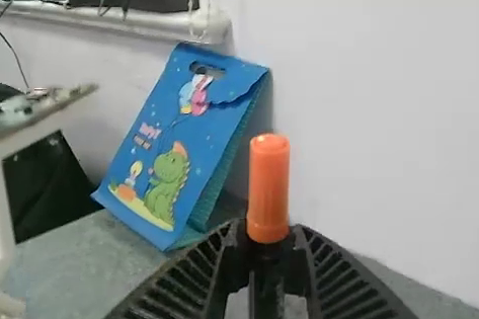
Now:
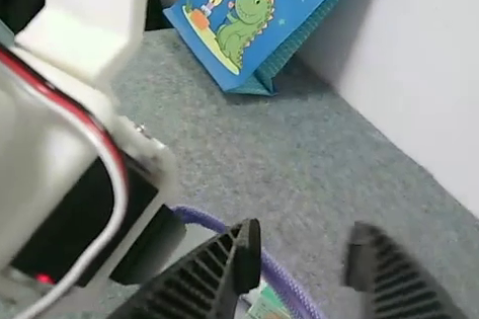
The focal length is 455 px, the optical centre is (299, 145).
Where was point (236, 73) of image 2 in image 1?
[170, 230]
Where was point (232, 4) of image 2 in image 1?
[151, 170]
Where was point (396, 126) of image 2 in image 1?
[334, 226]
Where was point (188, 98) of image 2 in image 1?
[131, 269]
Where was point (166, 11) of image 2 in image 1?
[94, 194]
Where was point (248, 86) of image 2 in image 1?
[186, 238]
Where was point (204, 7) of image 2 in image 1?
[127, 180]
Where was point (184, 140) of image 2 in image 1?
hidden
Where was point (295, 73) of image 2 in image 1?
[230, 209]
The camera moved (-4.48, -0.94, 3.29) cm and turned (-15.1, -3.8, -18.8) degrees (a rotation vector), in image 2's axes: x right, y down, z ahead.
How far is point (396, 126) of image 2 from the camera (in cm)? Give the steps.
Match in image 1: (334, 226)
Lens distortion: small
Corrected for the turn = (334, 226) rotated by (15.1, 3.8, 18.8) degrees = (355, 119)
Disparity in x = 355 - 396 = -41 px
Pixels from centre = 355 - 299 = 56 px
Depth = (focal length · move right - pixels from centre · move ahead) / disparity = (455 · (-4.48) - 56 · 3.29) / (-41) = (-2038.4 - 184.24) / (-41) = -2222.64 / (-41) = 54.2 cm
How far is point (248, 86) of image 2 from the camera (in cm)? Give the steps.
Match in image 1: (186, 238)
Lens distortion: small
Corrected for the turn = (186, 238) rotated by (15.1, 3.8, 18.8) degrees = (214, 83)
Disparity in x = 214 - 248 = -34 px
Pixels from centre = 214 - 299 = -85 px
Depth = (focal length · move right - pixels from centre · move ahead) / disparity = (455 · (-4.48) - (-85) · 3.29) / (-34) = (-2038.4 - (-279.65)) / (-34) = -1758.75 / (-34) = 51.7 cm
